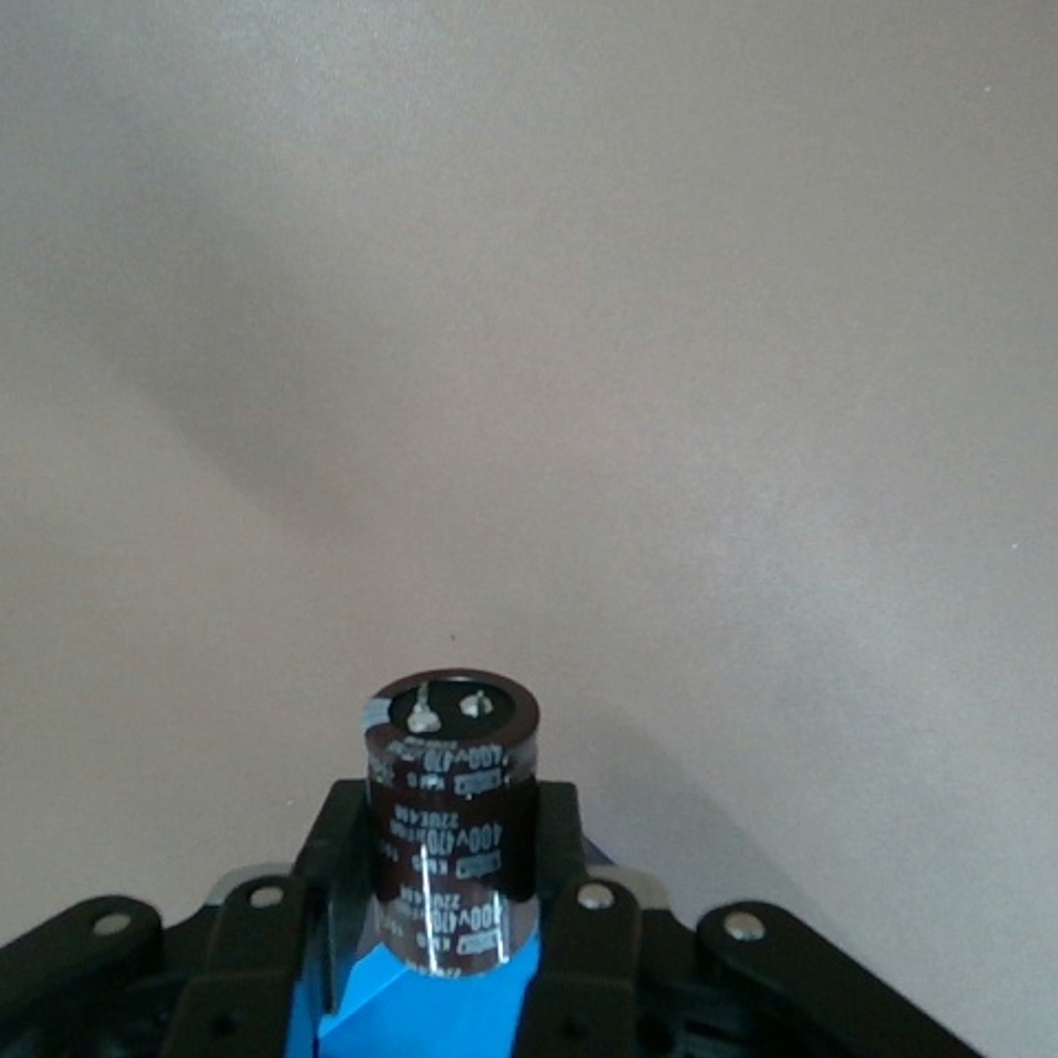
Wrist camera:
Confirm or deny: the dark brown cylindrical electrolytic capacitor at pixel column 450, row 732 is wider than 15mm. yep
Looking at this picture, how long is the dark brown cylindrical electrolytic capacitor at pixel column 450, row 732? ~51mm
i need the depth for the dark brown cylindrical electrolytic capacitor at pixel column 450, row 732 ~139mm
